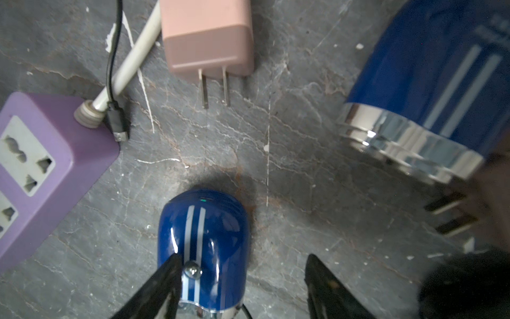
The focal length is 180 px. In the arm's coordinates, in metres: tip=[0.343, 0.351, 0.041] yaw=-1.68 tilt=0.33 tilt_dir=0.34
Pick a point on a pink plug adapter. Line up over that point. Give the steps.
Pink plug adapter: pixel (206, 28)
Going straight down, the gripper lands at: (249, 250)
Error right in the picture ≈ -0.018 m
Error up in the picture ≈ 0.106 m
Picture right, in the arm's axes = (cos(yaw), sin(yaw)) = (cos(-1.68), sin(-1.68)) = (-0.109, -0.994)
Picture up, in the arm's axes = (-sin(yaw), cos(yaw)) = (0.994, -0.109)
Move = error right × picture right + error up × picture up = -0.018 × (-0.109, -0.994) + 0.106 × (0.994, -0.109) = (0.107, 0.006) m
Goal = tip + move = (0.343, 0.351) + (0.107, 0.006) = (0.450, 0.357) m
Distance to move = √(0.107² + 0.006²) = 0.107 m
Lined up before moving (within 0.02 m)? 0.107 ≥ 0.02, so no
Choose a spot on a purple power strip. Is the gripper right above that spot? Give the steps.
Purple power strip: pixel (82, 150)
Going straight down, the gripper lands at: (249, 250)
Error right in the picture ≈ -0.096 m
Error up in the picture ≈ 0.053 m
Picture right, in the arm's axes = (cos(yaw), sin(yaw)) = (cos(-1.68), sin(-1.68)) = (-0.109, -0.994)
Picture up, in the arm's axes = (-sin(yaw), cos(yaw)) = (0.994, -0.109)
Move = error right × picture right + error up × picture up = -0.096 × (-0.109, -0.994) + 0.053 × (0.994, -0.109) = (0.063, 0.090) m
Goal = tip + move = (0.343, 0.351) + (0.063, 0.090) = (0.406, 0.441) m
Distance to move = √(0.063² + 0.090²) = 0.110 m
Lined up (within 0.02 m)? 0.110 ≥ 0.02, so no
